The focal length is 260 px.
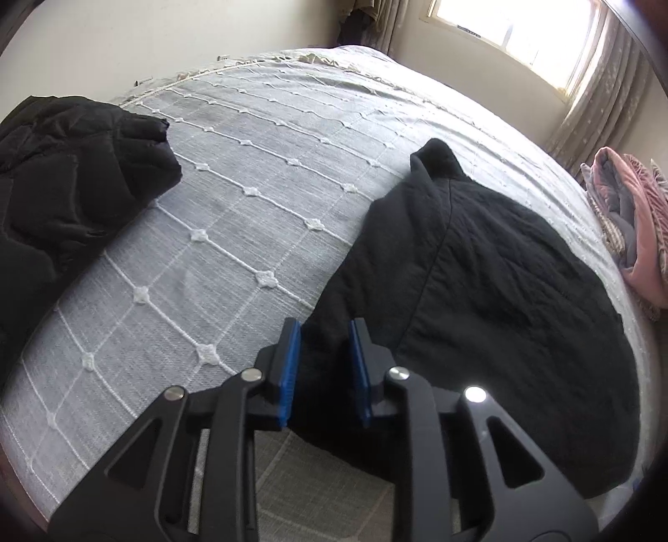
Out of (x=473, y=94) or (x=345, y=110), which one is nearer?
(x=345, y=110)

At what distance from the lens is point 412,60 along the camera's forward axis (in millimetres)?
1480

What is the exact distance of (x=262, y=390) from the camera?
0.075 metres

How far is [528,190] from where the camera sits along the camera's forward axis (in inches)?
16.16

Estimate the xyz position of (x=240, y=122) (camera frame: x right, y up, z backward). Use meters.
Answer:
(-0.113, 0.191, -0.294)

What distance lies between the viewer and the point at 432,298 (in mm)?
159

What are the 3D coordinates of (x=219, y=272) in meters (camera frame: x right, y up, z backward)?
(-0.074, -0.005, -0.171)

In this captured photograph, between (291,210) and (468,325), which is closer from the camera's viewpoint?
(468,325)

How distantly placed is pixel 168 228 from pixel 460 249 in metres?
0.239

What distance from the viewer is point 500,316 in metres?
0.166

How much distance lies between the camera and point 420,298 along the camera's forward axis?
15.7 centimetres

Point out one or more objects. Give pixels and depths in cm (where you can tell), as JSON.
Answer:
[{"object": "grey bedspread", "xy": [251, 209], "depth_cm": 20.9}, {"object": "black garment", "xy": [480, 284], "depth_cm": 17.6}, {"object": "pink blanket", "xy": [635, 234]}]

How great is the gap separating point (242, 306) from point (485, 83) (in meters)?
2.297

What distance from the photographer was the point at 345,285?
154mm

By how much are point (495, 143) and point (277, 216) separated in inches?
26.22

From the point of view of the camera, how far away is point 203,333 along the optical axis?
147mm

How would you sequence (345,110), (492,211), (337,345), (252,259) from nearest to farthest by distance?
(337,345)
(252,259)
(492,211)
(345,110)

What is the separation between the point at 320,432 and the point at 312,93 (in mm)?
504
